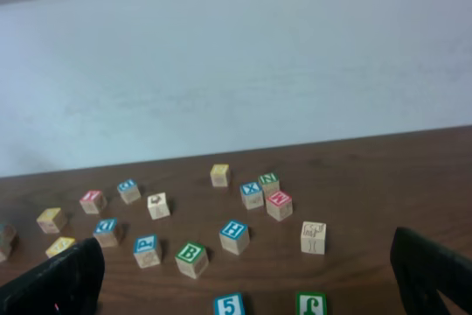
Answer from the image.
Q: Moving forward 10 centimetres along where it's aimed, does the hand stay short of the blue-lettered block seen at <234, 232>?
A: Yes
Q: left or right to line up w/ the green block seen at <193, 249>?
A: Left
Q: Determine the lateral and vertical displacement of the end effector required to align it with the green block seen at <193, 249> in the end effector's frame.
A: Left by 6 centimetres; down by 20 centimetres
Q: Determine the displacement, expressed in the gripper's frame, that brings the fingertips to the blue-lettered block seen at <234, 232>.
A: Left by 1 centimetre; down by 19 centimetres; forward by 24 centimetres
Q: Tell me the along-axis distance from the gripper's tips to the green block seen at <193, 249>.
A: About 22 centimetres
